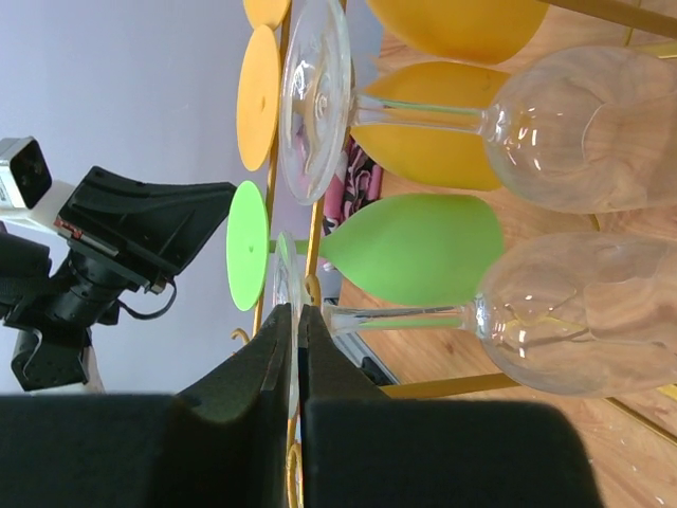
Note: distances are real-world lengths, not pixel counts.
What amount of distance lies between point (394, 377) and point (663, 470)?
40.6 centimetres

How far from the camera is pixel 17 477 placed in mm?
29

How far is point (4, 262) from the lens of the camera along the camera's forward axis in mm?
380

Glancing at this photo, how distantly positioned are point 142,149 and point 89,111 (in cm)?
9.6

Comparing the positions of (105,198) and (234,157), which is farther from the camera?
(234,157)

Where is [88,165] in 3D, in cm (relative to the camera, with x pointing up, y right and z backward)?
(14.5, -41.0, -72.3)

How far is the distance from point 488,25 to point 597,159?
10.6 centimetres

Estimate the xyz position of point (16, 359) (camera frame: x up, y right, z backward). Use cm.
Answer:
(-9.8, -29.9, -40.6)

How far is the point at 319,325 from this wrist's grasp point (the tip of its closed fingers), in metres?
0.031

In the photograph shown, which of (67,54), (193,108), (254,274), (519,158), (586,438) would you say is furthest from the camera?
(193,108)

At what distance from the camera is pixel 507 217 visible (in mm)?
532

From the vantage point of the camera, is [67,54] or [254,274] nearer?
[254,274]

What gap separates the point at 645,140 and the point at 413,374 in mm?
532

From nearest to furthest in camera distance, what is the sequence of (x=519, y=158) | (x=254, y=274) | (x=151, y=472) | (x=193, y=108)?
(x=151, y=472) → (x=519, y=158) → (x=254, y=274) → (x=193, y=108)

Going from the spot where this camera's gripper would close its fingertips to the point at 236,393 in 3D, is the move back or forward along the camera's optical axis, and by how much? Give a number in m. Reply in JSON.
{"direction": "back", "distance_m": 0.074}

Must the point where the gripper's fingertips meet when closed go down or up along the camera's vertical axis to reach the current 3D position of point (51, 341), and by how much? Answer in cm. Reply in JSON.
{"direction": "down", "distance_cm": 6.2}

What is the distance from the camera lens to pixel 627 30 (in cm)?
39.9

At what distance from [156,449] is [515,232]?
1.748 feet

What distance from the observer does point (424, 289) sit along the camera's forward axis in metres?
0.310

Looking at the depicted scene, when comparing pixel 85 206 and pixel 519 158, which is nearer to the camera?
pixel 519 158

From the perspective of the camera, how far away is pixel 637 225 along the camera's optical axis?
39.6 cm

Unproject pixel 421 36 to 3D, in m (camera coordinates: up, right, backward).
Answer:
(0.133, 0.050, -0.278)

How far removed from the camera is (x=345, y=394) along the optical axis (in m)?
0.077

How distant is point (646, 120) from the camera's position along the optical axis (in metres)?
0.226

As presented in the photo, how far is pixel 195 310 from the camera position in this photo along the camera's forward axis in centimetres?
88.8

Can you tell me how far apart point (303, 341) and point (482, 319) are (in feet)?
0.422

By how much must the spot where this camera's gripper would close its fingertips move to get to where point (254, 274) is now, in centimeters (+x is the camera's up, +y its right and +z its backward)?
(0.7, -3.6, -11.3)
